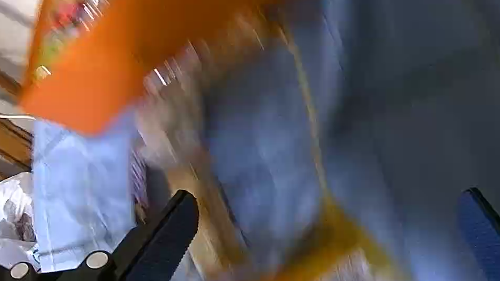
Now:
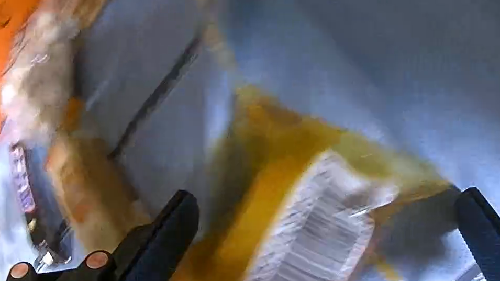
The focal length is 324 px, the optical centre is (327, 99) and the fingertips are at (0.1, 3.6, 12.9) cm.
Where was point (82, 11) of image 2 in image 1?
[215, 73]
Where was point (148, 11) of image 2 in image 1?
[270, 105]
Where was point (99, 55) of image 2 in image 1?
[227, 116]
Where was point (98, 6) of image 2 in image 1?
[229, 76]
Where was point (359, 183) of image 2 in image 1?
[367, 266]
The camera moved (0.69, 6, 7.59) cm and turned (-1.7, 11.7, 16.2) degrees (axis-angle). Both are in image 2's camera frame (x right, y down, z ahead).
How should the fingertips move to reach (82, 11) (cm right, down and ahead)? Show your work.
In image 1: (215, 73)
Lens distortion: too large to triangulate
Depth ≈ 14.4 cm
Right of the camera ≈ -14.4 cm
Down from the camera ≈ -5.2 cm
Offset = (right, down, depth) - fingertips = (-14.4, -5.2, 14.4) - (0.1, 3.6, 12.9) = (-14.5, -8.8, 1.5) cm
Would the fingertips close on that exact spot? no
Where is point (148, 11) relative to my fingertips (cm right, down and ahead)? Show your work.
In image 1: (270, 105)
Lens distortion: too large to triangulate
Depth ≈ 14.1 cm
Right of the camera ≈ -9.0 cm
Down from the camera ≈ -4.4 cm
Offset = (right, down, depth) - fingertips = (-9.0, -4.4, 14.1) - (0.1, 3.6, 12.9) = (-9.1, -8.0, 1.2) cm
Would the fingertips close on that exact spot? no
